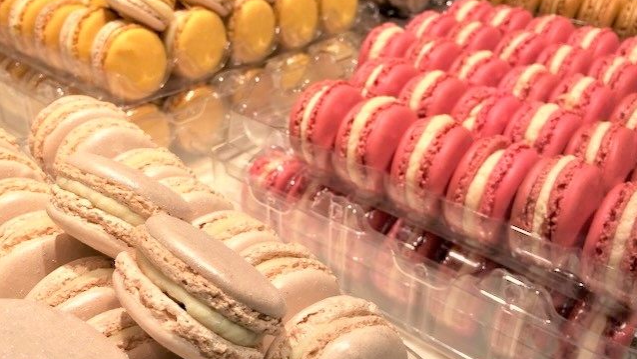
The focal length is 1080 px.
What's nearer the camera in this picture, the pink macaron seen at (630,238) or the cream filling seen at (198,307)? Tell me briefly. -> The cream filling is nearer.
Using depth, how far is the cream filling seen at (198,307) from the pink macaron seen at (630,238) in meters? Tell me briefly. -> Roughly 0.165 m in a straight line.
